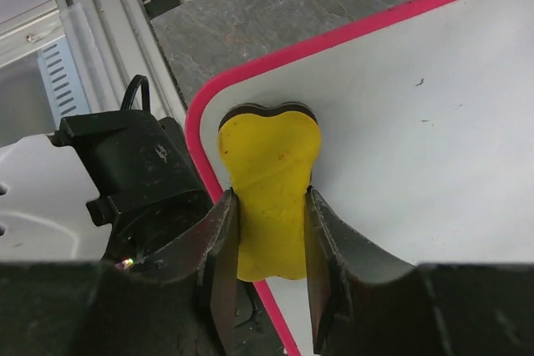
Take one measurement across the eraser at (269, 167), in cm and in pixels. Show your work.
Actual size ≈ 6.7 cm
Edges: (268, 108), (272, 277)
Apparent size = √((272 - 268)² + (277 - 108)²) = 169 px
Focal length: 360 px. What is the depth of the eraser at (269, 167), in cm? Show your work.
Distance = focal length × actual size / apparent size = 360 × 6.7 / 169 = 14.3 cm
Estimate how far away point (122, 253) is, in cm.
19.1
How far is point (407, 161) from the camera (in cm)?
15.3
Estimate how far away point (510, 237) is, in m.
0.171
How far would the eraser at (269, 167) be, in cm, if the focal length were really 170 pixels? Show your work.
Distance = focal length × actual size / apparent size = 170 × 6.7 / 169 = 6.7 cm
